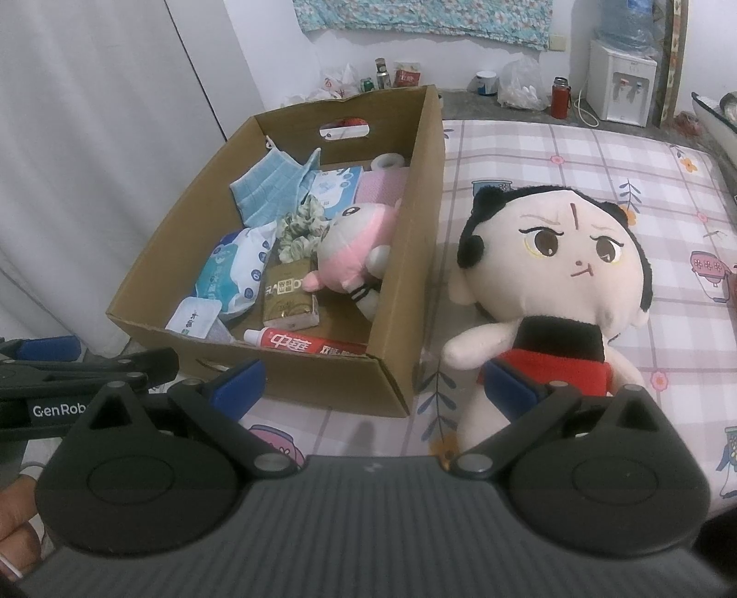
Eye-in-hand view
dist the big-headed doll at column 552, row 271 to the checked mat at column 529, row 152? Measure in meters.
0.312 meters
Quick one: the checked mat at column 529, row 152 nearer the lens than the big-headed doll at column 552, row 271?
No
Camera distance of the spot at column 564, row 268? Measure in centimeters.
20.8 centimeters
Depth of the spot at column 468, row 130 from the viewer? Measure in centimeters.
50.3 centimeters
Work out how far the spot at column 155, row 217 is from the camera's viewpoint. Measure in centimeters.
109.3 centimeters
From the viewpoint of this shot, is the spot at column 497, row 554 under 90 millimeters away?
Yes
